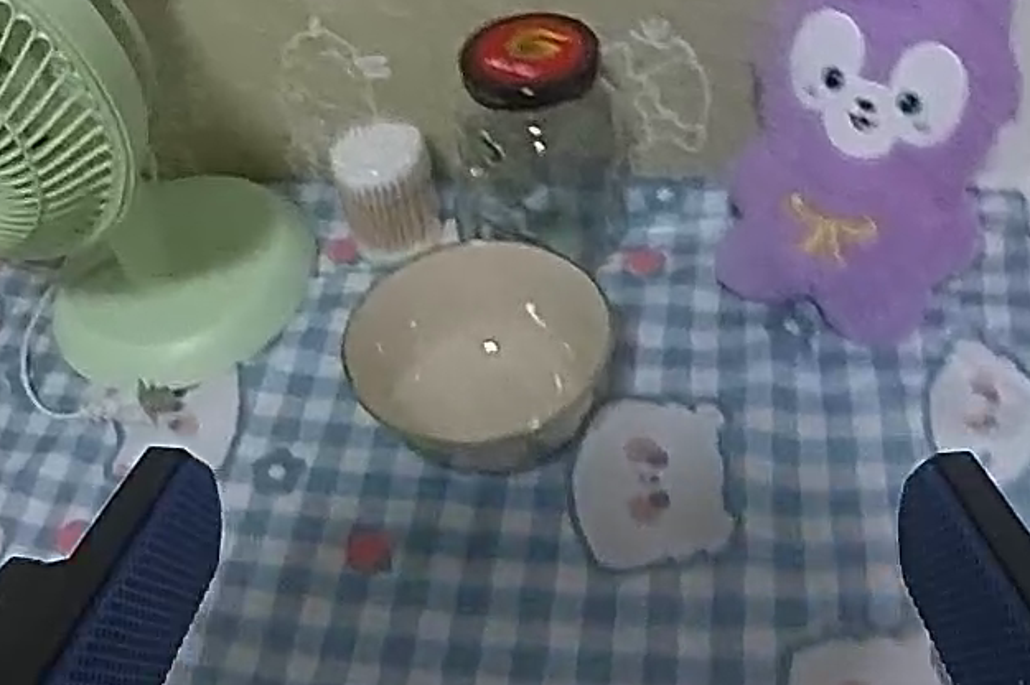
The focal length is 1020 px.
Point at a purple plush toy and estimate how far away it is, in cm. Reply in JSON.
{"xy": [890, 84], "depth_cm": 46.5}
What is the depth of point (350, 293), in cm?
57.6
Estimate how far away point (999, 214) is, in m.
0.58
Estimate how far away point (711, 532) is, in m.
0.45
